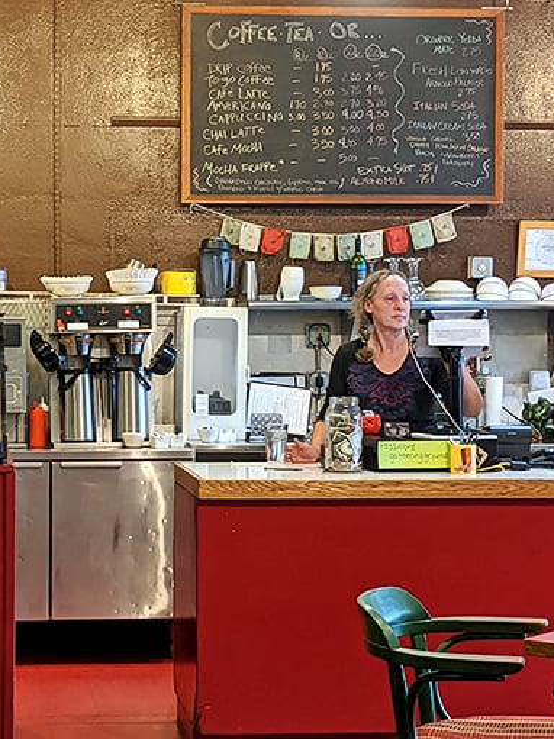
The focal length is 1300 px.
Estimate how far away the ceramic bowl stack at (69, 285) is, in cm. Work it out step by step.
Edge pixels: (39, 281), (92, 281)
True size ≈ 25.6 cm
Apparent size = 92 - 39 = 53 px
Depth = focal length · true size / apparent size = 1300 · 25.6 / 53 = 627.9 cm
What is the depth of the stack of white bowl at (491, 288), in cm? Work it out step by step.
Edge pixels: (475, 288), (508, 288)
True size ≈ 16.7 cm
Apparent size = 508 - 475 = 33 px
Depth = focal length · true size / apparent size = 1300 · 16.7 / 33 = 657.9 cm
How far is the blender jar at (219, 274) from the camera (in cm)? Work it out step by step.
Edge pixels: (218, 235), (217, 304)
True size ≈ 34.9 cm
Apparent size = √((218 - 217)² + (304 - 235)²) = 69 px
Depth = focal length · true size / apparent size = 1300 · 34.9 / 69 = 657.5 cm
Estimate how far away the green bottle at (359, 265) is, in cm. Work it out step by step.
Edge pixels: (357, 235), (357, 290)
True size ≈ 28.0 cm
Apparent size = 290 - 235 = 55 px
Depth = focal length · true size / apparent size = 1300 · 28.0 / 55 = 661.8 cm
